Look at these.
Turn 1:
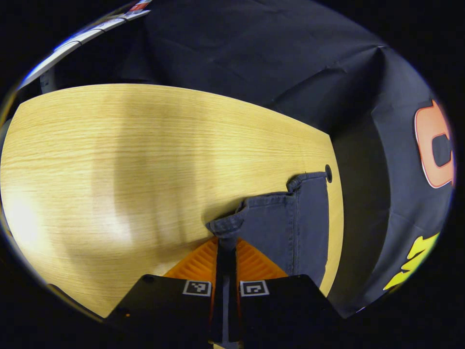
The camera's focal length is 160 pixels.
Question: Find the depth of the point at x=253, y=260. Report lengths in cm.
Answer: 10.0 centimetres.

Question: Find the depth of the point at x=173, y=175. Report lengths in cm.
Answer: 14.2 centimetres.

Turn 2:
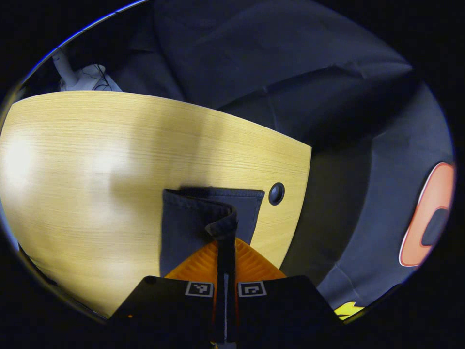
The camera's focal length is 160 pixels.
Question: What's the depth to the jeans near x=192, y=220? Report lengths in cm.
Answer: 20.2 centimetres.

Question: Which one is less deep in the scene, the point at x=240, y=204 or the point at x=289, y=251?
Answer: The point at x=240, y=204.

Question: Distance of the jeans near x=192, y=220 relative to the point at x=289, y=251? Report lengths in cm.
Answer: 41.3 centimetres.

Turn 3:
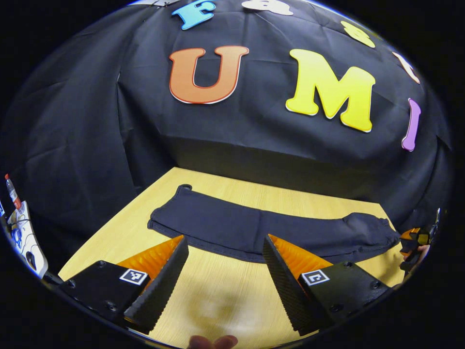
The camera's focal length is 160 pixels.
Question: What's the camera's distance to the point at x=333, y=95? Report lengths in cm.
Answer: 38.3 centimetres.

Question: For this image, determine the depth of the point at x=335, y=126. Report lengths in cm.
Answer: 43.7 centimetres.

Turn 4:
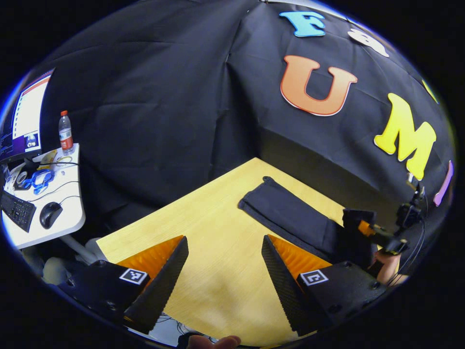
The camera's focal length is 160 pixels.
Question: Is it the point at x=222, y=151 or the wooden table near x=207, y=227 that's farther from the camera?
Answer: The point at x=222, y=151.

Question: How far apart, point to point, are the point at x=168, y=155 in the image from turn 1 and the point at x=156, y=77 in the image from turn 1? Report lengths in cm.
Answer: 70.3 centimetres.

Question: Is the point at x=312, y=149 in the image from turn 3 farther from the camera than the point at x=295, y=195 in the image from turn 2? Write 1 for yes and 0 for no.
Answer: 1

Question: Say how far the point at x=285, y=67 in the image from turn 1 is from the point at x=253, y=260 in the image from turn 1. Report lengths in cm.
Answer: 77.0 centimetres.

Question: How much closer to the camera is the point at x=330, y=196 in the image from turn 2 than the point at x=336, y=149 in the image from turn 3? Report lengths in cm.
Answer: 10.6 centimetres.

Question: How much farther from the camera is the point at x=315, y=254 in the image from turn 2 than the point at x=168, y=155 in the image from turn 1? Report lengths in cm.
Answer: 20.6 centimetres.

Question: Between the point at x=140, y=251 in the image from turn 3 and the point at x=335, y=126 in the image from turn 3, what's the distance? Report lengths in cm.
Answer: 73.6 centimetres.

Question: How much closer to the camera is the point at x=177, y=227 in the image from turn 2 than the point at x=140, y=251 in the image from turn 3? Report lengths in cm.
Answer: 8.7 centimetres.

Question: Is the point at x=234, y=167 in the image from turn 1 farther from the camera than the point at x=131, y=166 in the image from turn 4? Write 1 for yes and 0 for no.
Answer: 0

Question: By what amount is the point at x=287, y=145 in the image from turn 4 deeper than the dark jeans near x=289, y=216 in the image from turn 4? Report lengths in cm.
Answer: 20.4 centimetres.

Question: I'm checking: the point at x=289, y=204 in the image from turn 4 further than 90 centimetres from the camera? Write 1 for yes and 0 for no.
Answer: 0

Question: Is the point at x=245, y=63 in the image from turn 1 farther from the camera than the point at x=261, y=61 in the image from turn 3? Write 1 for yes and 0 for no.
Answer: 1

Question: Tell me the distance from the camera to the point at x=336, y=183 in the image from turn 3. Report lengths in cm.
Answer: 55.0 centimetres.

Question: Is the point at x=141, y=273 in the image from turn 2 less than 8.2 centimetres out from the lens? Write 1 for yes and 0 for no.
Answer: 0

